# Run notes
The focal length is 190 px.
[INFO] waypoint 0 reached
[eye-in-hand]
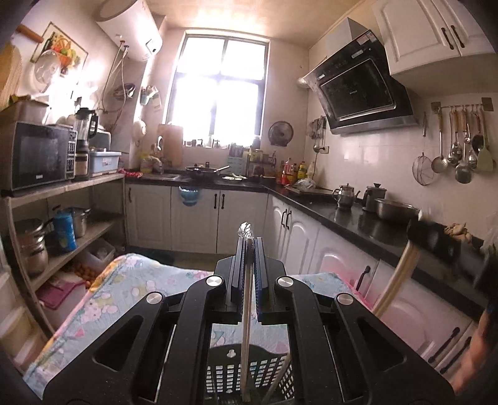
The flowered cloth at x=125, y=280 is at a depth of 428mm.
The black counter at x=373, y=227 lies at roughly 656mm from the camera.
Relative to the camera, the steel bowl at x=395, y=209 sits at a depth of 717mm.
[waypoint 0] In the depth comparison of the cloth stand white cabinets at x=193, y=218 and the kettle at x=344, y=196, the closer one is the kettle.
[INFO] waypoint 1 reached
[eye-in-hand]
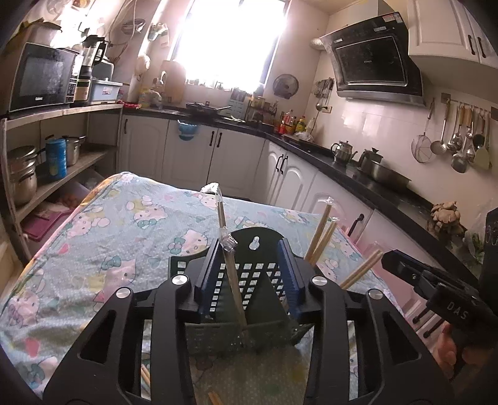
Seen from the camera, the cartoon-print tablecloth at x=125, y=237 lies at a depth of 320mm.
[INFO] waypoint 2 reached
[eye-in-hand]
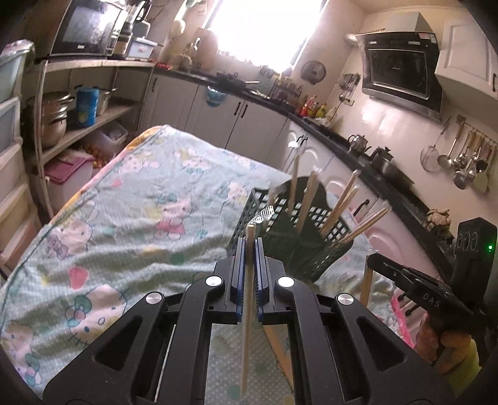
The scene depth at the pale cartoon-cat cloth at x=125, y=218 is 265mm.
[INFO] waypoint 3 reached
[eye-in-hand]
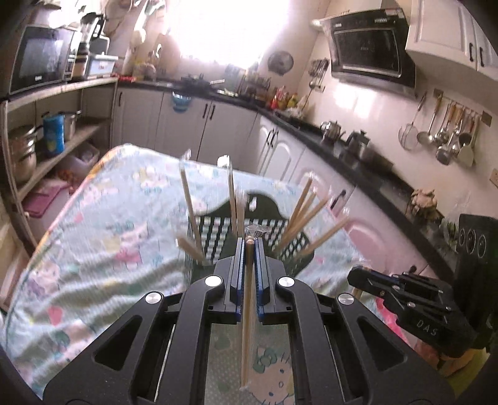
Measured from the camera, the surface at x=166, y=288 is 253mm away.
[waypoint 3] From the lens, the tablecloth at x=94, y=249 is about 245mm away.
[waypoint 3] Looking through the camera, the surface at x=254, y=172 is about 1509mm away.
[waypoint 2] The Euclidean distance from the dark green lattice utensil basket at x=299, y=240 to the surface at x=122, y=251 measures 242mm.
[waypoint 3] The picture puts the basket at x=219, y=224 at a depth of 268mm.
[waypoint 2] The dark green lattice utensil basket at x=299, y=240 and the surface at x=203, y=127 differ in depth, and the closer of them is the dark green lattice utensil basket at x=299, y=240.
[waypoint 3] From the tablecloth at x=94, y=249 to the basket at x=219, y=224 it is 235mm.
